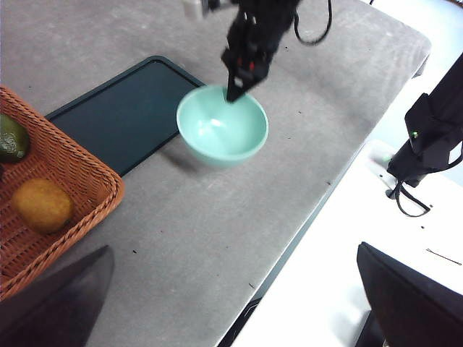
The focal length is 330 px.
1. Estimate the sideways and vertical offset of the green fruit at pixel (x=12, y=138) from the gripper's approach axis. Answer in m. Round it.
left: 0.29 / down: 0.04
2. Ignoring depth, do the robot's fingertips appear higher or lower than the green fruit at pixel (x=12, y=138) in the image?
lower
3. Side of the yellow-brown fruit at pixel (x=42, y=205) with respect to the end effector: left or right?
left
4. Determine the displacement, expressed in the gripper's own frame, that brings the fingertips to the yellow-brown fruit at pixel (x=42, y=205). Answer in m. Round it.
left: 0.23 / down: 0.10 / forward: 0.24
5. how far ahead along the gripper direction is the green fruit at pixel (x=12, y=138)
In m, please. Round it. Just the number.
0.31
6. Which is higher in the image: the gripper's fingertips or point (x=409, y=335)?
the gripper's fingertips
